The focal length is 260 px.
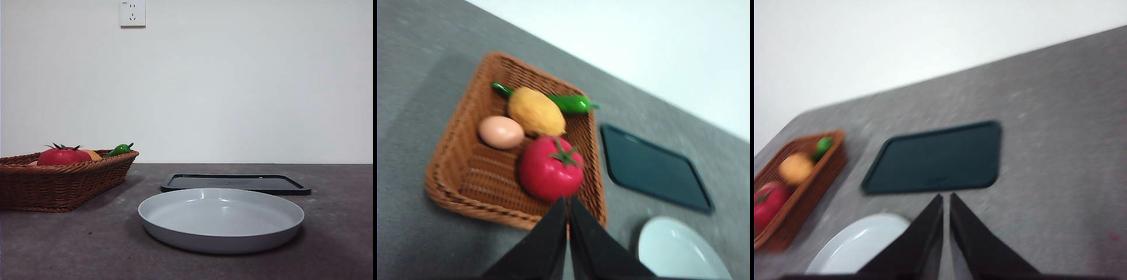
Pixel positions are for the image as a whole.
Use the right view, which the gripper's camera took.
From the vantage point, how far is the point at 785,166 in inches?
21.46

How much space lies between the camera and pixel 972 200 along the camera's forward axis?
1.276 feet

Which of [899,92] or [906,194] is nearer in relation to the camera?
[906,194]

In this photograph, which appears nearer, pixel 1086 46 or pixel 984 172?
pixel 984 172

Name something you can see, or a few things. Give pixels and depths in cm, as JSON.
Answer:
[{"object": "glossy red tomato", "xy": [767, 204], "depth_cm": 46.0}, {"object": "orange round fruit", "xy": [795, 167], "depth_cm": 53.8}, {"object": "brown wicker basket", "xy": [809, 187], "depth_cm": 49.7}, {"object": "white plate", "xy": [855, 248], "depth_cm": 39.8}, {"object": "black tray", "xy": [935, 158], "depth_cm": 48.9}, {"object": "green pepper", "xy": [823, 145], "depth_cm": 54.7}]

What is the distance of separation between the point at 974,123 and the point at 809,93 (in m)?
0.69

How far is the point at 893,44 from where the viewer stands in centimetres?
75.1

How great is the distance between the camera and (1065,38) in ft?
2.12

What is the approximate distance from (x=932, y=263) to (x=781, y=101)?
1101 millimetres

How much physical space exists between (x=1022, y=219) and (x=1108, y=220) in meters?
0.09

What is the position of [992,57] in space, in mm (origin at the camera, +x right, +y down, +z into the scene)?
(129, -222, 714)

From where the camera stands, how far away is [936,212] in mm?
101

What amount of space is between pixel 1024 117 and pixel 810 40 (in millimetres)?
683

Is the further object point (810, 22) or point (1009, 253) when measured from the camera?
point (810, 22)

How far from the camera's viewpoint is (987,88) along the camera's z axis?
2.033 ft

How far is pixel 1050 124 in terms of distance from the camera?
448 millimetres

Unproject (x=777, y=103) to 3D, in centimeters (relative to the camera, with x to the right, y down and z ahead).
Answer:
(-63.7, -13.6, 100.1)

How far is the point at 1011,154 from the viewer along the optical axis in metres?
0.43
